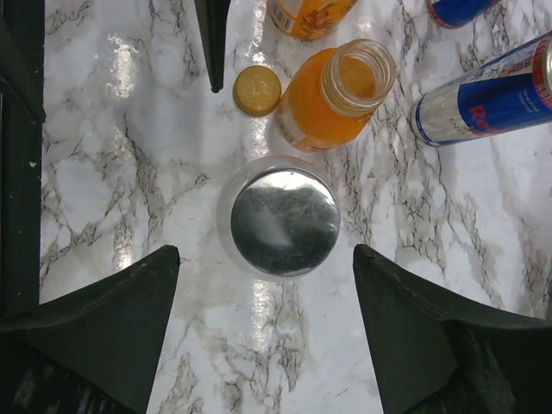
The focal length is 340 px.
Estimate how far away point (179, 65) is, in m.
0.278
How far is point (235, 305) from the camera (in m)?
0.292
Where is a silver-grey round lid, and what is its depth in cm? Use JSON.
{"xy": [285, 224], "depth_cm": 16.0}
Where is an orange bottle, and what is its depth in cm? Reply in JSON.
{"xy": [340, 86], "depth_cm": 18.7}
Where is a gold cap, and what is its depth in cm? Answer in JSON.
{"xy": [257, 88], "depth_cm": 27.8}
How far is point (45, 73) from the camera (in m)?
0.261
